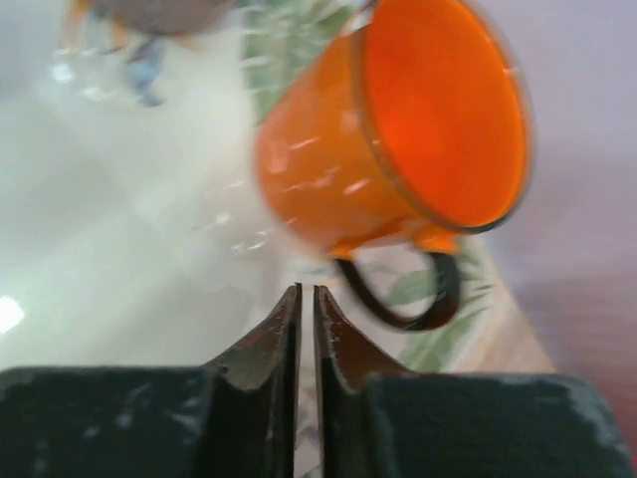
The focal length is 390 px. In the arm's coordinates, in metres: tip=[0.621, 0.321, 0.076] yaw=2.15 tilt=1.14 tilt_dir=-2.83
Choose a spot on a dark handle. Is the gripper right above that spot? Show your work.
Dark handle: at (445, 293)
Where the gripper would land: (269, 299)
Error right in the picture ≈ 0.032 m
Error up in the picture ≈ -0.001 m
Picture right, in the arm's axes = (cos(yaw), sin(yaw)) = (cos(2.15), sin(2.15)) = (-0.547, 0.837)
Picture up, in the arm's axes = (-sin(yaw), cos(yaw)) = (-0.837, -0.547)
Move = error right * picture right + error up * picture up = 0.032 * (-0.547, 0.837) + (-0.001) * (-0.837, -0.547) = (-0.017, 0.027) m
Goal = tip + move = (0.621, 0.321) + (-0.017, 0.027) = (0.604, 0.348) m
Distance to move = sqrt((-0.017)^2 + 0.027^2) = 0.032 m
Lined up (within 0.02 m)? 0.032 >= 0.02, so no
